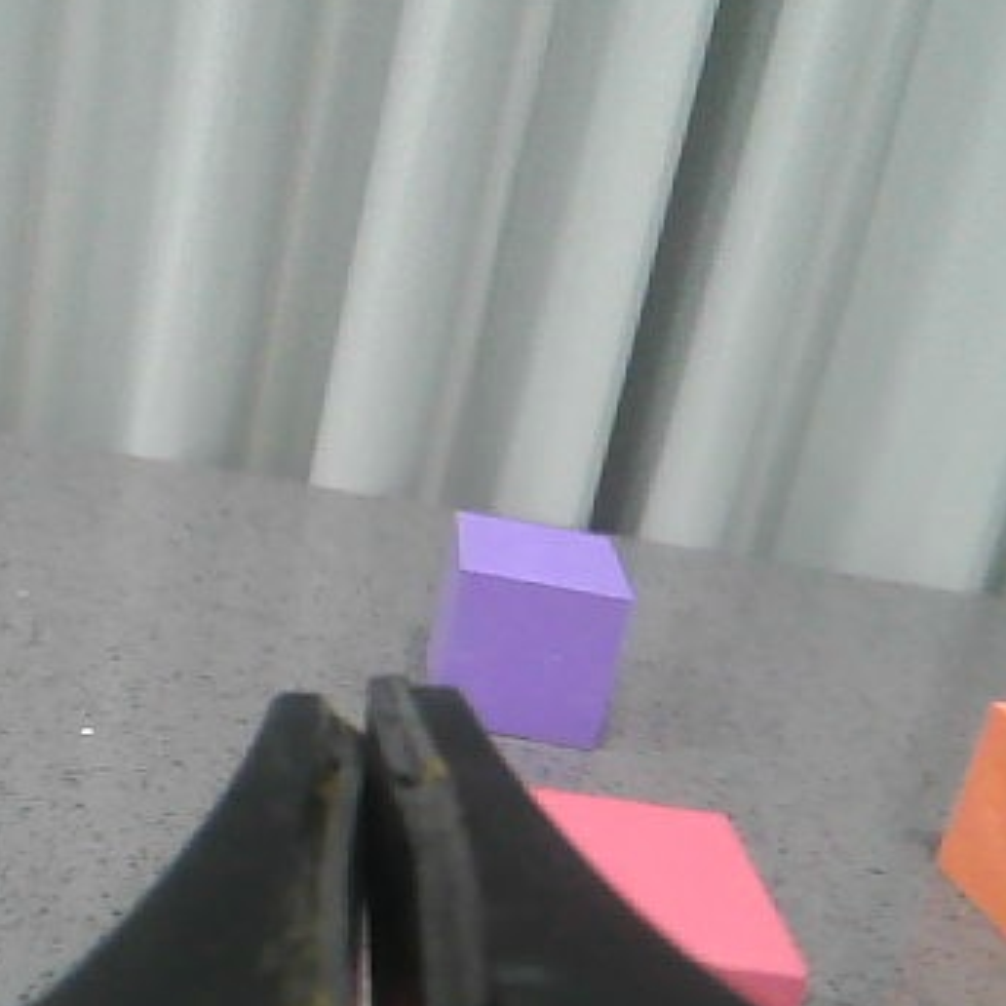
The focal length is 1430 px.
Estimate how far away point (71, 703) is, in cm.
47.0
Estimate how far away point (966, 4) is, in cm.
69.1
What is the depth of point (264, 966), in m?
0.076
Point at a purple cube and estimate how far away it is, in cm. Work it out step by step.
Position in the image: (536, 598)
Edges: (506, 735), (552, 527)
Size in pixels = √((552 - 506)² + (735 - 527)²) = 213 px
True size ≈ 7.8 cm
Depth = focal length · true size / size in pixels = 1430 · 7.8 / 213 = 52.4 cm
